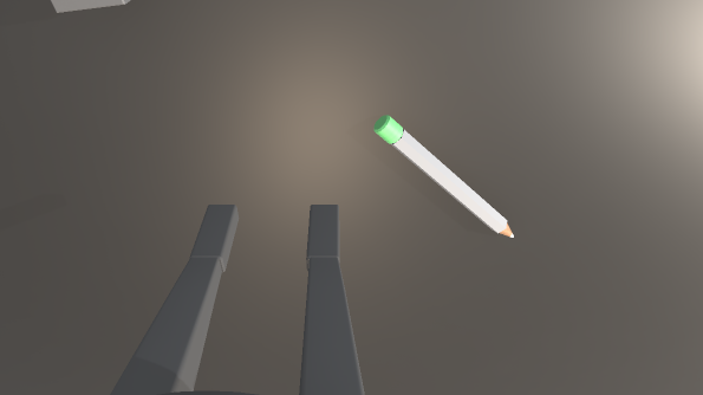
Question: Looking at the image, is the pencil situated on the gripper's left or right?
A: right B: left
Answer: A

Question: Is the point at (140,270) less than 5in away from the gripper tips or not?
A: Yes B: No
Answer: B

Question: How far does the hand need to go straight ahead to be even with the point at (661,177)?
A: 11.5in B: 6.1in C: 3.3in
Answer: C

